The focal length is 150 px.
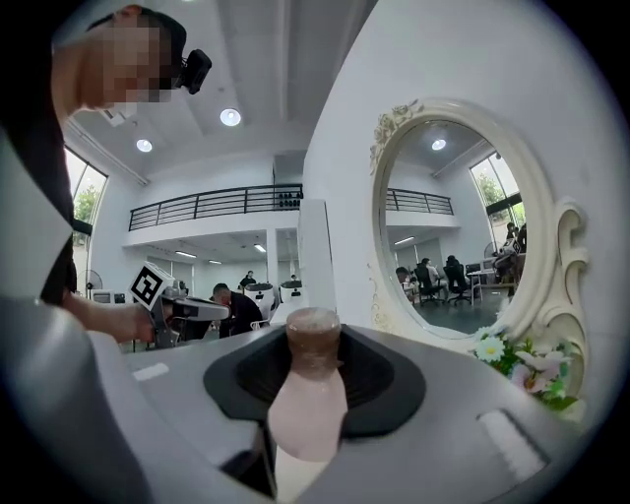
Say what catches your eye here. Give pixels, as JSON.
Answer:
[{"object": "small container", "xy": [306, 418]}]

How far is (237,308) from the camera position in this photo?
6.084 ft

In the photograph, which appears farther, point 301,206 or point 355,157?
point 301,206

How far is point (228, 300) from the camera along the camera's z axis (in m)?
1.880

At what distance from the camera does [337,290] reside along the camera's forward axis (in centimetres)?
128.8

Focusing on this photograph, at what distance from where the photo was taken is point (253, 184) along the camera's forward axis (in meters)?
3.955

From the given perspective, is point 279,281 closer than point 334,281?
No

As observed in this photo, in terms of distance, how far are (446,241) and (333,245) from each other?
3.454ft

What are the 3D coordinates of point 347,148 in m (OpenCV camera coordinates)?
(0.184, -0.582, 0.723)

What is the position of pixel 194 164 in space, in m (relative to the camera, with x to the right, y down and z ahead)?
(-4.072, -2.949, 3.772)

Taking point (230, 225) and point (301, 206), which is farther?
point (230, 225)

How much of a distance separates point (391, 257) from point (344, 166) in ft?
2.051

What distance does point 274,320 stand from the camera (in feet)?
4.399

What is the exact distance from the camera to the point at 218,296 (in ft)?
5.887

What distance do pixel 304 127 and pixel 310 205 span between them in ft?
14.601

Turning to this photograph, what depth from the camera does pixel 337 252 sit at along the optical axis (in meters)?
1.188

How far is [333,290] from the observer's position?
4.445 ft

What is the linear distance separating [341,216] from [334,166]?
0.392 m
